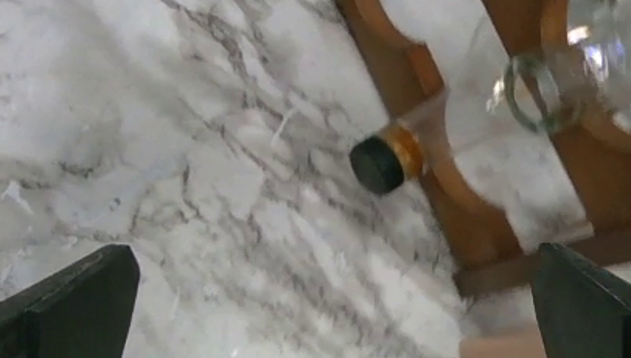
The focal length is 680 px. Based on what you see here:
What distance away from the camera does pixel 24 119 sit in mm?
326

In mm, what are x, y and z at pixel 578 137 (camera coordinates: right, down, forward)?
(100, -16, 248)

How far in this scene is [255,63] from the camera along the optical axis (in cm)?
36.6

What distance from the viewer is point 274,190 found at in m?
0.350

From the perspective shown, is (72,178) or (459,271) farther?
(459,271)

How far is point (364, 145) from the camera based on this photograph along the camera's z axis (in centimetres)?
31.1

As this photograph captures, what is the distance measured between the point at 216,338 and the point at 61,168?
10.8cm

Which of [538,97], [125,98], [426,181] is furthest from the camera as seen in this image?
[426,181]

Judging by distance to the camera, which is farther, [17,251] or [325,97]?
[325,97]

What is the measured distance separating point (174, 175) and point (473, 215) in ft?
0.496

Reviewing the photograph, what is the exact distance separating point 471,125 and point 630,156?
3.96 inches

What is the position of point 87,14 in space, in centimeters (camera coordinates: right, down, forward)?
(-11.5, -8.3, 34.8)

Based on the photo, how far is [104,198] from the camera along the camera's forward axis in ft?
1.071

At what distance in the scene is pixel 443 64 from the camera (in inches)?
15.72

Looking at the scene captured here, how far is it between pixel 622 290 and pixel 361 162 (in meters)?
0.210

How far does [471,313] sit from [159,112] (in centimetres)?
19.6

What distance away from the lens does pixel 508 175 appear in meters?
0.392

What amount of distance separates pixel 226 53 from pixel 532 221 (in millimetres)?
199

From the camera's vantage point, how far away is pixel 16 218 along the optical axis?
31.3 cm

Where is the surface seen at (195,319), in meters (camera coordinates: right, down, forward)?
(-0.056, 0.066, 0.323)

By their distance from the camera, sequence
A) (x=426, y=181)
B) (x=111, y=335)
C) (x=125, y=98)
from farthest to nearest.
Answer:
(x=426, y=181) → (x=125, y=98) → (x=111, y=335)

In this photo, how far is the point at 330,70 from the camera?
1.238 feet

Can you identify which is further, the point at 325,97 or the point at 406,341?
the point at 325,97
